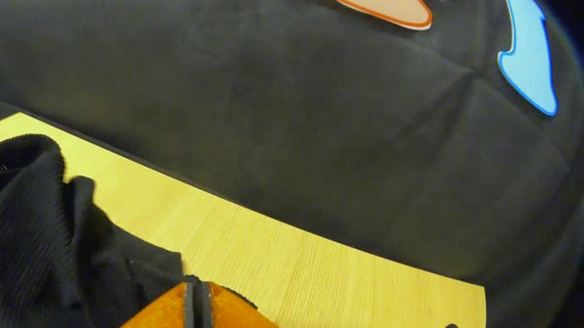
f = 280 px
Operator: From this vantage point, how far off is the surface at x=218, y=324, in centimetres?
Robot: The depth is 8.7 centimetres.
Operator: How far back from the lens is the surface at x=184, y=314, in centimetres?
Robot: Roughly 8.8 centimetres.
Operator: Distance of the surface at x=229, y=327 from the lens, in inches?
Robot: It's roughly 3.4 inches from the lens.
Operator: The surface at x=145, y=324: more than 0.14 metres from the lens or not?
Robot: nope
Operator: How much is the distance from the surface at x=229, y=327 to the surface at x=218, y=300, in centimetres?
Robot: Straight line: 2.4 centimetres.
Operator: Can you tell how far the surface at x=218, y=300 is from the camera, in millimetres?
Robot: The camera is 108 millimetres from the surface at x=218, y=300.
